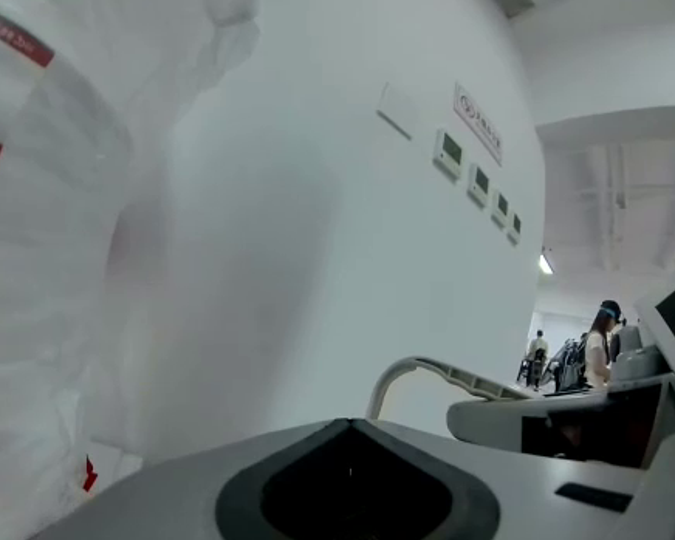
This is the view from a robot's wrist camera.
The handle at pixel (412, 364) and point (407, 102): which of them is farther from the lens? point (407, 102)
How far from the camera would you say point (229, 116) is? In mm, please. 261
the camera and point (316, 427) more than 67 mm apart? Yes.
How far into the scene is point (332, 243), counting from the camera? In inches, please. 13.2
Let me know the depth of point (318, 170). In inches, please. 12.7
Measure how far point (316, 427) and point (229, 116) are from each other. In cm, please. 34.0
